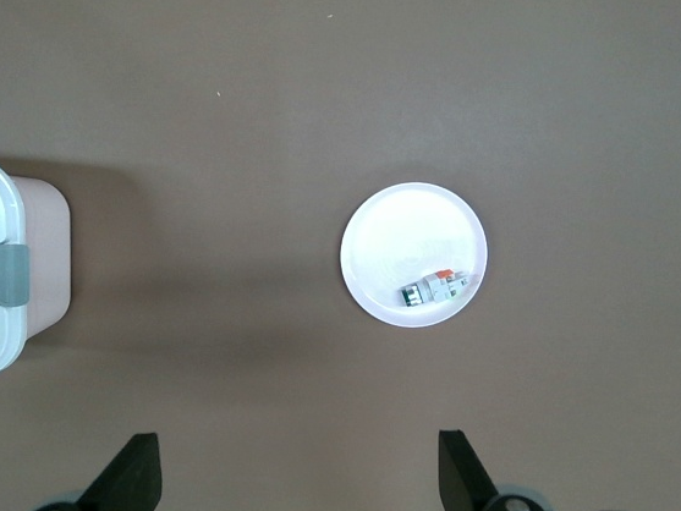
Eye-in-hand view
The point at [105, 438] appears at a camera distance of 660 millimeters.
The camera is separated from the point at [493, 171] by 601 millimeters.
The real-world distance between the point at [500, 388] and the point at [241, 265] is approximately 384 millimeters.
From the point at [459, 241] to the point at [395, 40] it is 260 millimeters.
distance from the point at [493, 171] to the point at [105, 438] is roughly 647 millimeters
From where the picture was taken, the point at [241, 265] is about 625 millimeters away.
The z-distance from the camera to the point at [500, 388] is 635 millimeters.
